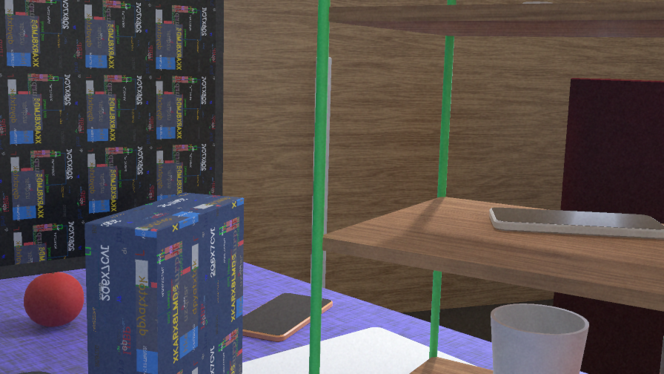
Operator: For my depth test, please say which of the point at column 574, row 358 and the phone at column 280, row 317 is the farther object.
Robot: phone at column 280, row 317
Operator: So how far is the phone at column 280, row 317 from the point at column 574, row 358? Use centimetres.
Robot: 44.3
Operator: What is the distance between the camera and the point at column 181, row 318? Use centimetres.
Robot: 56.4
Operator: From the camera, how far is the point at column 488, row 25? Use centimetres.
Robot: 57.0
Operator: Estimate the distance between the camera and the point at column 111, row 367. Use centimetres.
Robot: 54.8
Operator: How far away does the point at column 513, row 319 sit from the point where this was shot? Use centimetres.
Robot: 65.8
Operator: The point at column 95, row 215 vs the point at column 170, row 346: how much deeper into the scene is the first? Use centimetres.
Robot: 14.2
